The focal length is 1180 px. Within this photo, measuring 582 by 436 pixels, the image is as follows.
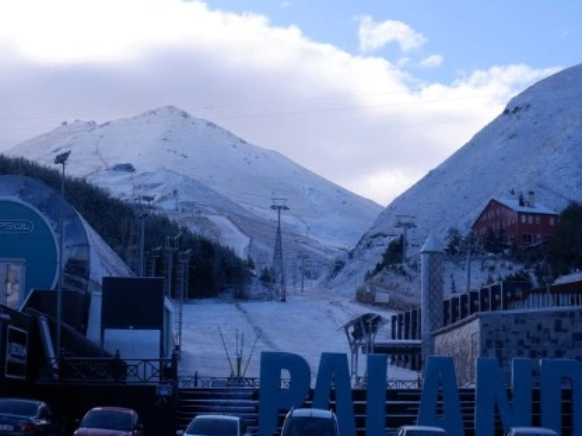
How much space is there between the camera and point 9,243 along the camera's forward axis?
48.1 m

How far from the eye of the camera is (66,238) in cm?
4872

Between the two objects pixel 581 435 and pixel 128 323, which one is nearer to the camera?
pixel 581 435

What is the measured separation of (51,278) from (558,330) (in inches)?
803

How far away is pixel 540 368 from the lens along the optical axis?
33.1 meters

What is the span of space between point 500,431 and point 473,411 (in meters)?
1.46

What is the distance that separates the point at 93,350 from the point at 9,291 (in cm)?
612

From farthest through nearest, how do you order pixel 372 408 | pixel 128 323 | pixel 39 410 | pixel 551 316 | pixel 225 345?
pixel 225 345 → pixel 128 323 → pixel 551 316 → pixel 372 408 → pixel 39 410

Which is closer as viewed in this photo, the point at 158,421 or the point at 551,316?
the point at 158,421

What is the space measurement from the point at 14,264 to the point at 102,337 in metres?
4.59

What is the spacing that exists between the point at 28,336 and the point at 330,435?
43.1 ft

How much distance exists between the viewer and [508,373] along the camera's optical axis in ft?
132

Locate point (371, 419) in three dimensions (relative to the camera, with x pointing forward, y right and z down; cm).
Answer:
(3257, 222, 558)

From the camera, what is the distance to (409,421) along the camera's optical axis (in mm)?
34216

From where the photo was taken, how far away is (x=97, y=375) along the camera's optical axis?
119ft

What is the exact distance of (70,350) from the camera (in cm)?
4072

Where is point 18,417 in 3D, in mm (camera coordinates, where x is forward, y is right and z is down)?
(25155, -5735, 4206)

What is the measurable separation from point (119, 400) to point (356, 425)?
6709 mm

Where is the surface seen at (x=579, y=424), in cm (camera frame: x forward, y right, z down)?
(3273, 807, 576)

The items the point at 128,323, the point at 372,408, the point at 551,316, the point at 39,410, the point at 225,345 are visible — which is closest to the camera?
the point at 39,410

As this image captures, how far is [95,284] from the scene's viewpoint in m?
53.2

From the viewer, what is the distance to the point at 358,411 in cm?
3436

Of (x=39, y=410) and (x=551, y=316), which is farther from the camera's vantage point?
(x=551, y=316)
